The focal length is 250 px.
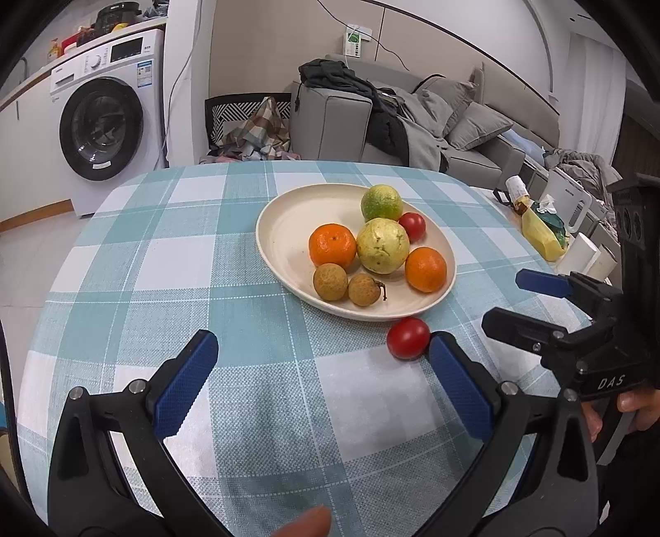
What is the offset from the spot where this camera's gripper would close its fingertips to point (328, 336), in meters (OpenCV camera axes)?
(0.005, 0.023, 0.052)

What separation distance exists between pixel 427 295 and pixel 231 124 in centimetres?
153.4

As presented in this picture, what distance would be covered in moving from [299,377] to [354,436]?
0.054m

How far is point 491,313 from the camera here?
125 millimetres

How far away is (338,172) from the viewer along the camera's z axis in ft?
1.331

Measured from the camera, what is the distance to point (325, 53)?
117.3cm

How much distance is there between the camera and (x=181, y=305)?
0.593 ft

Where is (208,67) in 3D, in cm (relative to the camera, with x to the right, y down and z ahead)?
(-64.7, -107.8, 102.0)

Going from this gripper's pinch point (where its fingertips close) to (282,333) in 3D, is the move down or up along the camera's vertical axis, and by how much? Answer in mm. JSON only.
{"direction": "down", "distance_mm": 20}

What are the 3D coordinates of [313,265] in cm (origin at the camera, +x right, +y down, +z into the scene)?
(-0.8, 0.6, 23.0)

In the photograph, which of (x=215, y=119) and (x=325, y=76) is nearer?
(x=325, y=76)

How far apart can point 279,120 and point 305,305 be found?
1.466 m

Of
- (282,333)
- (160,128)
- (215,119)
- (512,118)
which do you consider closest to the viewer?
(282,333)

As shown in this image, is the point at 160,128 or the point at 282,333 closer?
the point at 282,333

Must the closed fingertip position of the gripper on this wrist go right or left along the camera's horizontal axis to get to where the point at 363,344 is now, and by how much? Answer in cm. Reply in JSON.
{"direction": "right", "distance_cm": 3.1}

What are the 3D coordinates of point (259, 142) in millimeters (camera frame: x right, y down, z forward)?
(-356, -649, 1293)

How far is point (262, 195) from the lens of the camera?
1.049ft

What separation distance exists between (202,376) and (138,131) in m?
1.103

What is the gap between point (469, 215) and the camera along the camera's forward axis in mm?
373

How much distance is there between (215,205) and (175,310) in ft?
0.513

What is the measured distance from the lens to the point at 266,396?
142mm

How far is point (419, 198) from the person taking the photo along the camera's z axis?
382mm

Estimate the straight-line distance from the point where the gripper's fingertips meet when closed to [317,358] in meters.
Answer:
0.051

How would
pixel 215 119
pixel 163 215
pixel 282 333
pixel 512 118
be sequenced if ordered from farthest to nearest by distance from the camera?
pixel 512 118 → pixel 215 119 → pixel 163 215 → pixel 282 333

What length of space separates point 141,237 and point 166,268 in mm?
69

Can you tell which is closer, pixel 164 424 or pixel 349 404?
pixel 164 424

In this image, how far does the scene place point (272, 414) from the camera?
0.134 m
